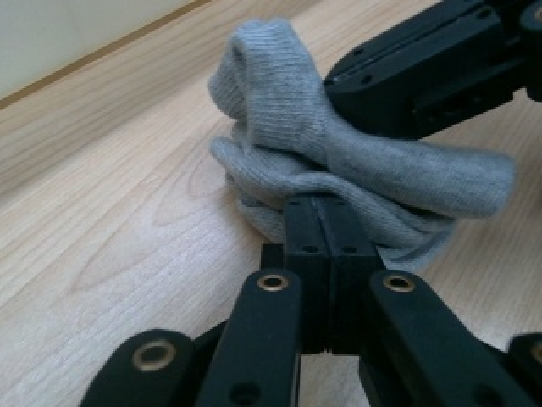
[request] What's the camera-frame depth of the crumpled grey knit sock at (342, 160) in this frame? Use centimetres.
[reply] 9.4 cm.
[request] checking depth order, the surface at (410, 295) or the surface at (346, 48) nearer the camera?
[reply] The surface at (410, 295).
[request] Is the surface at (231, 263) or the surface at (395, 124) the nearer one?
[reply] The surface at (395, 124).
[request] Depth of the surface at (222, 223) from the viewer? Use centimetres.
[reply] 12.5 cm.
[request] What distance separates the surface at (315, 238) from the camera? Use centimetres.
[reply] 7.5 cm.
